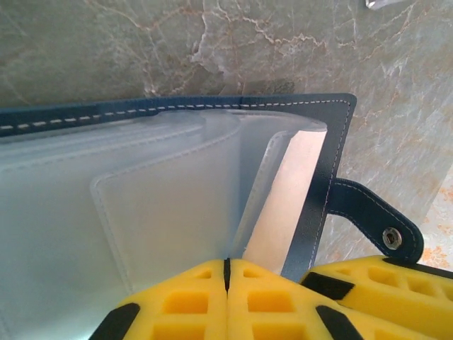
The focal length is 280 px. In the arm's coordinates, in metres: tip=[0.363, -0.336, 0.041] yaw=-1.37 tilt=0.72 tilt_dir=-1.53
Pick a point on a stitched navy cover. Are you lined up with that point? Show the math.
Stitched navy cover: pixel (177, 106)
Where the gripper would land if it went straight down: (193, 242)
Gap right in the image ≈ 0.002 m
Gap up in the image ≈ 0.052 m
Image right, in the arm's axes = (cos(yaw), sin(yaw)) = (cos(-1.37), sin(-1.37)) = (0.199, -0.980)
Image up, in the arm's axes = (-sin(yaw), cos(yaw)) = (0.980, 0.199)
Move = gap right × image right + gap up × image up = 0.002 × (0.199, -0.980) + 0.052 × (0.980, 0.199) = (0.051, 0.008) m
New position = tip + move = (0.363, -0.336) + (0.051, 0.008) = (0.414, -0.328) m
Length of the move = √(0.051² + 0.008²) = 0.052 m
Lined up (within 0.02 m)? 0.052 ≥ 0.02, so no
